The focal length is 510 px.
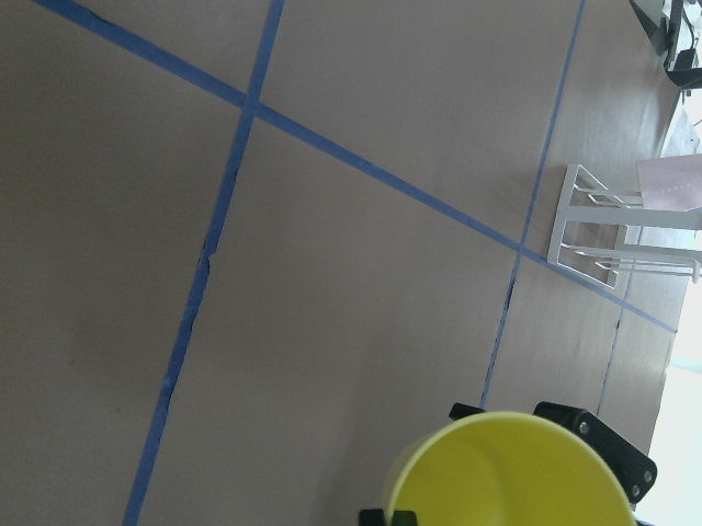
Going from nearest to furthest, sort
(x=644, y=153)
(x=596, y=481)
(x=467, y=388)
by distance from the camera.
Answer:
(x=596, y=481) → (x=467, y=388) → (x=644, y=153)

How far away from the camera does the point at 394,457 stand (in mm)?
489

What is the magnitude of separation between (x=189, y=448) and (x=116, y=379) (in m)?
0.073

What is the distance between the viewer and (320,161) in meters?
0.377

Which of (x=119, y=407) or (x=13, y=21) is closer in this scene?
(x=13, y=21)

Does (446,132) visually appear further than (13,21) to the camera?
Yes

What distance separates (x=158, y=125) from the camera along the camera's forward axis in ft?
0.957

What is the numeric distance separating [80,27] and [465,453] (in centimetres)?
28.6

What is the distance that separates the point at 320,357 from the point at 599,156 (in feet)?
1.785

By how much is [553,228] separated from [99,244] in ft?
1.798

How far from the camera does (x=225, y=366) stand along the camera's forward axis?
34.5cm

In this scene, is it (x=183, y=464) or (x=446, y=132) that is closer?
(x=183, y=464)

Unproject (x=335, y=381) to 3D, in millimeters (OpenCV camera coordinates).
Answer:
(-14, 96, 420)

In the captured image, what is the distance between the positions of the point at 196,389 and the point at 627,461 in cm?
26.7

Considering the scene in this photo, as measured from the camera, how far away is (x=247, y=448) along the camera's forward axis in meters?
0.368

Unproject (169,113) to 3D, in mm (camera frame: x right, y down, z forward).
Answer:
(-105, -88, 295)

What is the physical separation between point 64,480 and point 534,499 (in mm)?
250

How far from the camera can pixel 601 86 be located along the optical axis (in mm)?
696

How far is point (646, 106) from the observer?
0.827 meters

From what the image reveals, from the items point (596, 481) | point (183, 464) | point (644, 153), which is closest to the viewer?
point (596, 481)

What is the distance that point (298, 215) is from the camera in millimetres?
370

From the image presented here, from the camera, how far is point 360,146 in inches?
15.82

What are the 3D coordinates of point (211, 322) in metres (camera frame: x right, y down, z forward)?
(-0.092, 0.037, 0.333)
